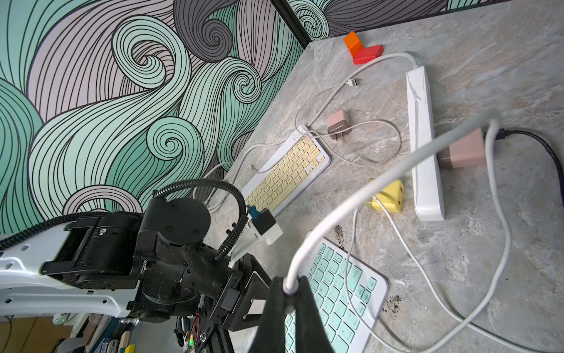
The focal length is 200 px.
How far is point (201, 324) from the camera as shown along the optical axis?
437 mm

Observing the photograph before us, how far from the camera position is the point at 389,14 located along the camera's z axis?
0.47 meters

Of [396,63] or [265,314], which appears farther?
[396,63]

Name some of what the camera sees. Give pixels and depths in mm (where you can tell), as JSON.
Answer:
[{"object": "white cable", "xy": [330, 218]}, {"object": "pink charger", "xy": [462, 153], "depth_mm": 241}]

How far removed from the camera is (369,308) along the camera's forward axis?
25.6 centimetres

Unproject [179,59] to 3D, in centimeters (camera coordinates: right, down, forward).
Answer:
(-30.8, -30.8, 56.6)

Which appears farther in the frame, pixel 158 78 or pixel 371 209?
pixel 158 78

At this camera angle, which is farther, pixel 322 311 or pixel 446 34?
pixel 446 34

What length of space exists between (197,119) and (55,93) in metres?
0.31

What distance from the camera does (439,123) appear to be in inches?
11.46

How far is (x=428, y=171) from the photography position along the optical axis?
0.778ft

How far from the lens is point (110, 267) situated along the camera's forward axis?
23.3cm

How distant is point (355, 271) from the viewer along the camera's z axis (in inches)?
11.21

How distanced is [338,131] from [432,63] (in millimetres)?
182

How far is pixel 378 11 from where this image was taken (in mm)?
477

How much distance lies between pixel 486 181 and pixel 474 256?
8.3 centimetres

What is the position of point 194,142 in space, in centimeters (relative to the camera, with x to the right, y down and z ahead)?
(-30.8, -10.1, 65.9)

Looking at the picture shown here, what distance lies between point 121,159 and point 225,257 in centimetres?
50.1
